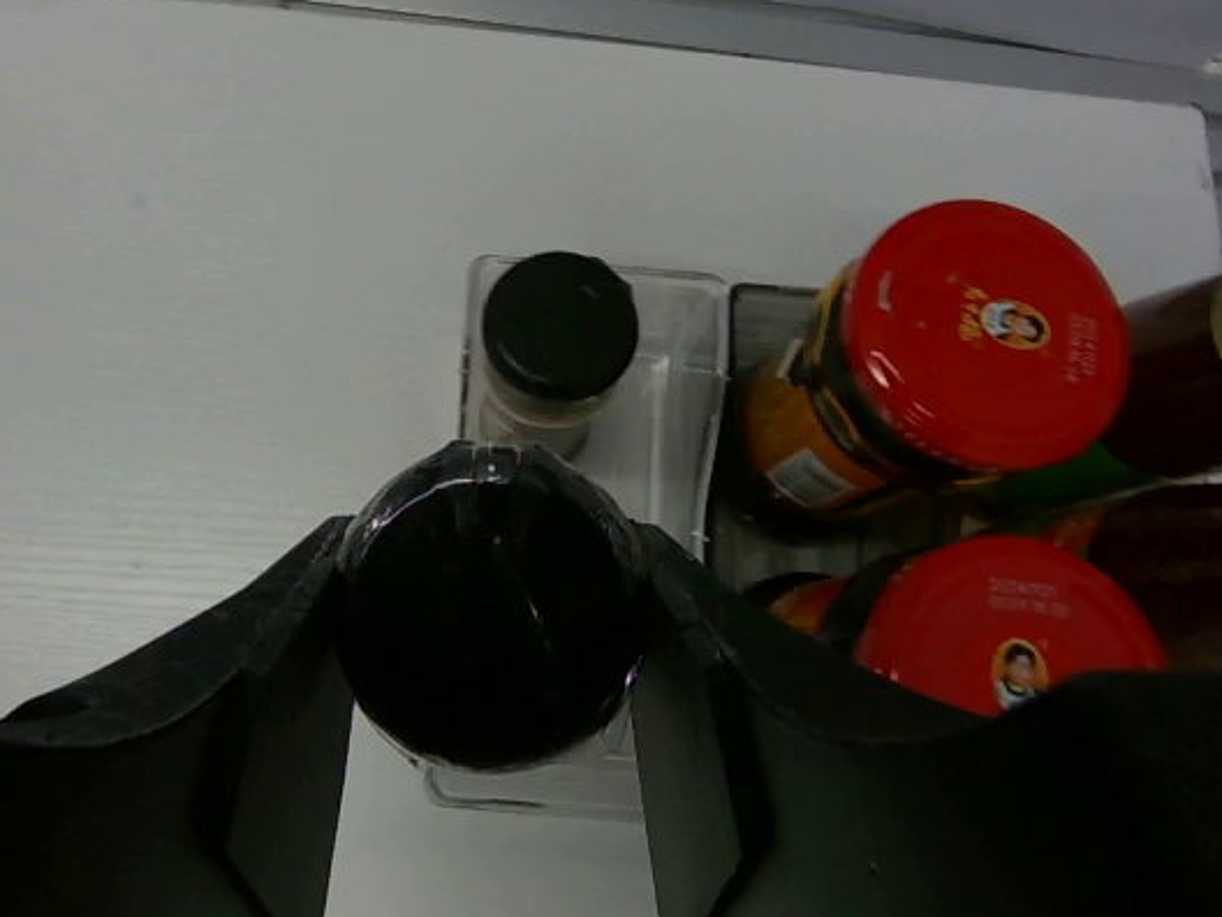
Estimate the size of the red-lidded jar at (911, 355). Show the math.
Actual size ≈ 11.2 cm
Edges: (727, 403), (1117, 302)
Size in pixels = √((1117 − 727)² + (403 − 302)²) = 403 px
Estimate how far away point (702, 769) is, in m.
0.087
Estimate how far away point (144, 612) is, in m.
0.310
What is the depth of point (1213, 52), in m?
0.406
